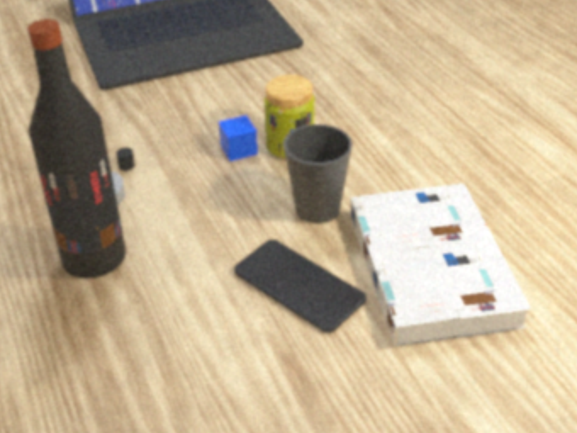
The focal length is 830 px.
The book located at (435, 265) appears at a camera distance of 91.0 centimetres.
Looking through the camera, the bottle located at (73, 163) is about 84.0 centimetres away.
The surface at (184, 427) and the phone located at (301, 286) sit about 20.6 centimetres from each other.
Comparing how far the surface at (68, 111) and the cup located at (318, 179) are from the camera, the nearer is the surface at (68, 111).
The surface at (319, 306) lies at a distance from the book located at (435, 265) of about 13.3 centimetres.
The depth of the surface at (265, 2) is 142.7 centimetres.
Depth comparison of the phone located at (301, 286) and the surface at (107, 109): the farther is the surface at (107, 109).
